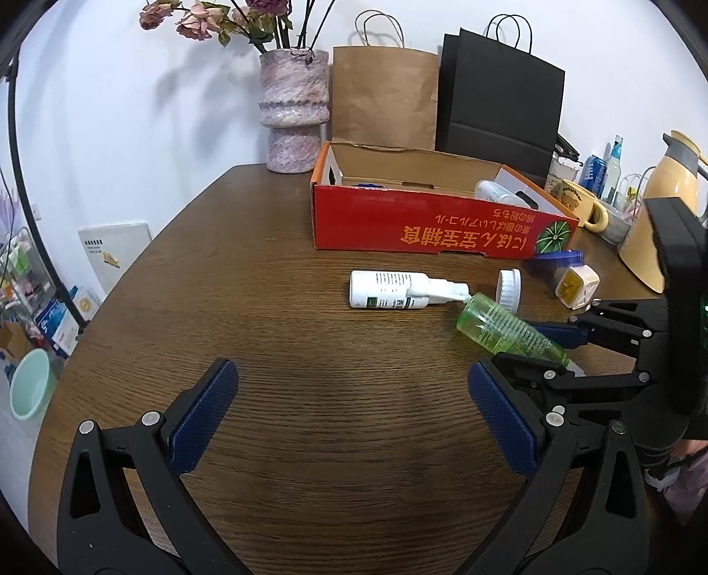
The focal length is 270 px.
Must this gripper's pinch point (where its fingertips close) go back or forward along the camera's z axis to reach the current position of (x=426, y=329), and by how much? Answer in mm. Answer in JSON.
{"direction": "forward", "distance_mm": 69}

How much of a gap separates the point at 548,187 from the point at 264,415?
665 mm

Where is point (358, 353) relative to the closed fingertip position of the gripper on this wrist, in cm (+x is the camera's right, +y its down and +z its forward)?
(0.4, 1.5, 5.0)

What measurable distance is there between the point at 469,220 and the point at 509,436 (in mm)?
225

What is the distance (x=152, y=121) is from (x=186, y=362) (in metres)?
0.660

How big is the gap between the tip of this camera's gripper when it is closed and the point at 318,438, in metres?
0.055

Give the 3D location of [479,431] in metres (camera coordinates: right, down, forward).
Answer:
(0.078, 0.092, 0.134)

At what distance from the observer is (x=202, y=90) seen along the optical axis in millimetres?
430

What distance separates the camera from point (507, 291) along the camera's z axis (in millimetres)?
195

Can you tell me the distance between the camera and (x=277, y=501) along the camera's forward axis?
0.100m

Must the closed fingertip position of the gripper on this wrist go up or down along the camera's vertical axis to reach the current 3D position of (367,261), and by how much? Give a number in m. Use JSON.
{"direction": "up", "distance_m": 0.053}

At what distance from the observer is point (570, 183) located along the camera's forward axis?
437 mm

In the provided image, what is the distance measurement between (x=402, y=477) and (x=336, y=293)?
5.90 inches

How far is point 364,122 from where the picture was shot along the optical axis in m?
0.454

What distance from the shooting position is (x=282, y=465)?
117mm

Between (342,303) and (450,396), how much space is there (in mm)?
109

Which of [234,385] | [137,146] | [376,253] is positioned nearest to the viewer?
[234,385]

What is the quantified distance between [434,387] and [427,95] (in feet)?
1.624

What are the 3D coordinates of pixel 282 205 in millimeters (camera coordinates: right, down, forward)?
(-95, -103, 358)

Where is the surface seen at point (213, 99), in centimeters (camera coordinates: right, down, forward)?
(-30.7, -40.1, 45.0)

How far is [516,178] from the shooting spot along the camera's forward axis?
381 millimetres

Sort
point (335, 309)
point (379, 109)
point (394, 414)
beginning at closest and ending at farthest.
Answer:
point (394, 414)
point (335, 309)
point (379, 109)

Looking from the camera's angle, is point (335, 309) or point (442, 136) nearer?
point (335, 309)

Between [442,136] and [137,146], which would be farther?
[137,146]

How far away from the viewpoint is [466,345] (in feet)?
0.619

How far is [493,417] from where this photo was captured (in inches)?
3.19

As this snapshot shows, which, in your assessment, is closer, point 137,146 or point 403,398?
point 403,398
